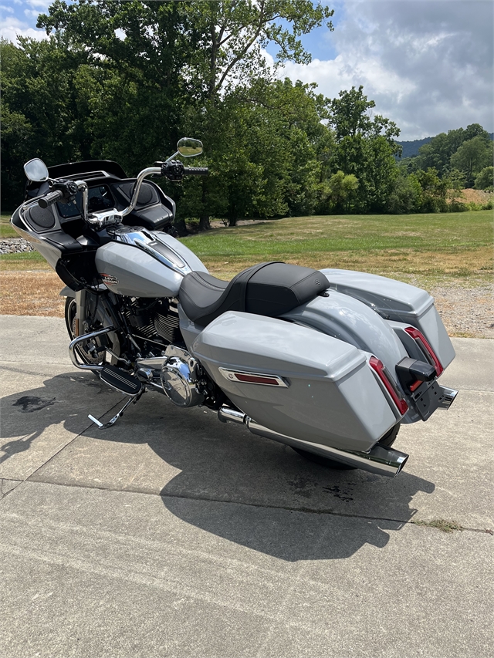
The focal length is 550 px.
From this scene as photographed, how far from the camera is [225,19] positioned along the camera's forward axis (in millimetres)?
23125

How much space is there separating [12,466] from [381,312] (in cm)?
228

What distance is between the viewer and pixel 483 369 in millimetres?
4621

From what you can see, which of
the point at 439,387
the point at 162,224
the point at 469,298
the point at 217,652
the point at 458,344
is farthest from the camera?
the point at 469,298

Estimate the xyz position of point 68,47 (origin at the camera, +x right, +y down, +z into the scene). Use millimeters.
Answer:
(-11231, -17708, 34500)

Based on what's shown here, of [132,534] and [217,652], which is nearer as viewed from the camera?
[217,652]

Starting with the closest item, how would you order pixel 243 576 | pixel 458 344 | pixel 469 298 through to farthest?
pixel 243 576 < pixel 458 344 < pixel 469 298

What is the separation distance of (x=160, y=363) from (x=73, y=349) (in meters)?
0.86

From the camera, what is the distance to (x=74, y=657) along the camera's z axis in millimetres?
1899

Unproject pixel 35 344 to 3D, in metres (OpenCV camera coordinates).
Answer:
(-2.12, 0.16, 5.51)

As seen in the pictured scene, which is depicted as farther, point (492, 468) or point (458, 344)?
point (458, 344)

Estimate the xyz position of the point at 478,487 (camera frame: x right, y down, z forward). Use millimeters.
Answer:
(1210, 828, 2873)

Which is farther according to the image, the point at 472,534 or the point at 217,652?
the point at 472,534

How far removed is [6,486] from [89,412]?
1.00m

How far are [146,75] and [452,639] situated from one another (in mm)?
28453

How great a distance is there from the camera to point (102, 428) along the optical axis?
12.0 ft

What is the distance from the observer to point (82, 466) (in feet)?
10.4

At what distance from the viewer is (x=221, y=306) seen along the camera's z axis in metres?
2.99

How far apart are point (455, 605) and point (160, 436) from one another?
202cm

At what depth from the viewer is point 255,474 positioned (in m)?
3.06

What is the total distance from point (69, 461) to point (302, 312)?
1.65 m

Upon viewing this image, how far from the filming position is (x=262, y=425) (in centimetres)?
271

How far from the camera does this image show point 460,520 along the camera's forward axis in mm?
2604
